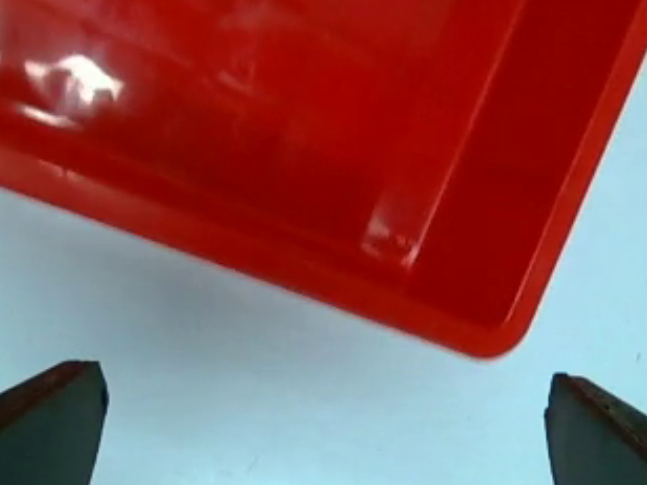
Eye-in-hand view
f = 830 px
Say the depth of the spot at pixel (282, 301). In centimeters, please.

It's roughly 37.1 centimeters from the lens.

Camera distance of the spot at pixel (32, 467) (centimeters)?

It's about 11.9 centimeters away.

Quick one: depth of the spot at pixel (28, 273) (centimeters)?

Roughly 33.0 centimeters.

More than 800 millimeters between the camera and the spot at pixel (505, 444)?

no

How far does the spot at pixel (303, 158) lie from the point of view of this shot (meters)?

0.359 meters.

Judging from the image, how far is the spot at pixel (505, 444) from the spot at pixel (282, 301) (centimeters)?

Estimated: 15.3 centimeters.

